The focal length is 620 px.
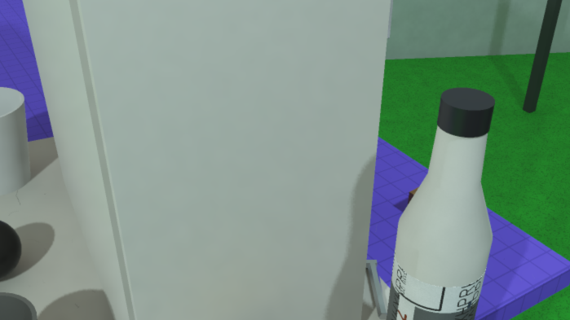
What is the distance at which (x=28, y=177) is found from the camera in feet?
2.28

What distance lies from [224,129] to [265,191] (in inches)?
2.18

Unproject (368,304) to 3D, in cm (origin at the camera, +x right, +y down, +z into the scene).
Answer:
(7.2, 12.5, 53.2)

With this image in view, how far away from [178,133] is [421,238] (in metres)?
0.16

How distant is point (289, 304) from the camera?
1.469 ft

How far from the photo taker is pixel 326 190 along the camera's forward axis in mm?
411

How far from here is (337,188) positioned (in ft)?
1.36

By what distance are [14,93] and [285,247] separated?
0.41 m

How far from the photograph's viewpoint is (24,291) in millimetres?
548

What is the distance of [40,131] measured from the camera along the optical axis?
80.0cm

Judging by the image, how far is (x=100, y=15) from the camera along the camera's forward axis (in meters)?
0.29

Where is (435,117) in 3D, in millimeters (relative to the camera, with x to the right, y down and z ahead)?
(599, -169, 2469)

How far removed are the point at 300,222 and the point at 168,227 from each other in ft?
0.30

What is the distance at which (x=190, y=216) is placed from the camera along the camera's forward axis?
0.37m

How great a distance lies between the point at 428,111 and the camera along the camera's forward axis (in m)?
2.52

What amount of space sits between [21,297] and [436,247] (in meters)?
0.28

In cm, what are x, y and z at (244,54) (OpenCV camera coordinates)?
(-2.2, -5.7, 33.5)
